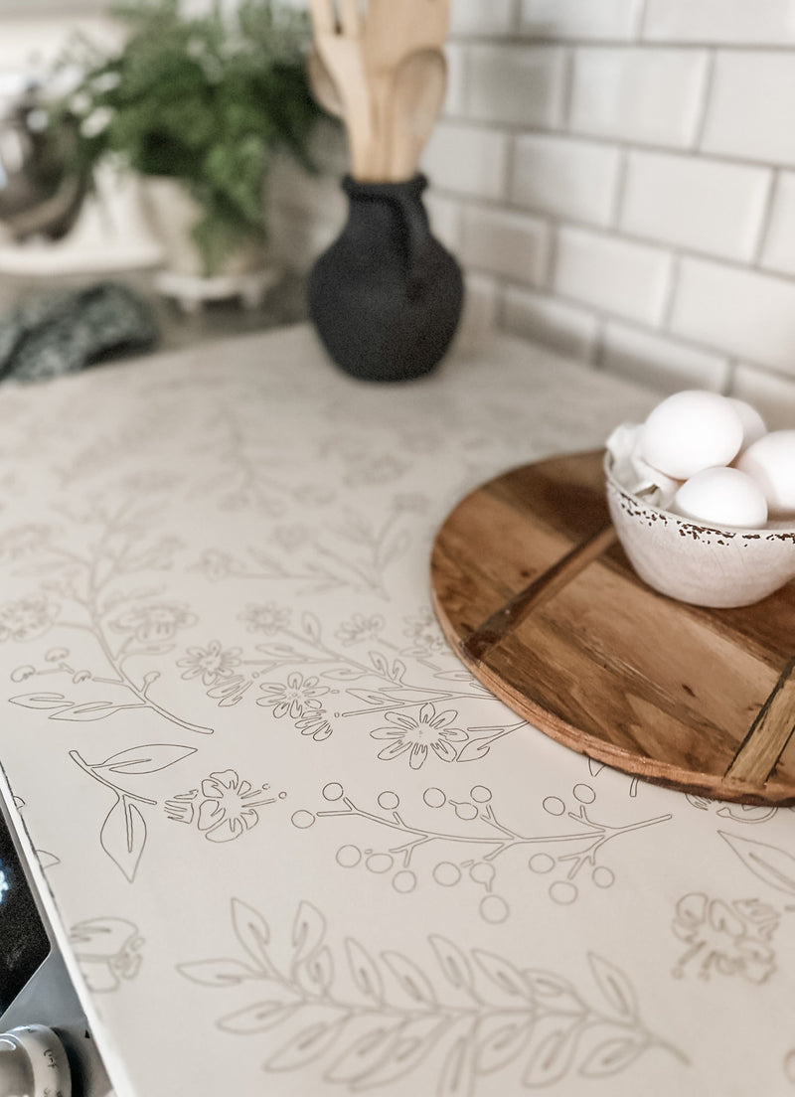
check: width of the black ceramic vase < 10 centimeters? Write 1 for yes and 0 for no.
0
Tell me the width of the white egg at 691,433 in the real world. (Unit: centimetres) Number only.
4.7
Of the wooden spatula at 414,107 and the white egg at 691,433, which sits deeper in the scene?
wooden spatula
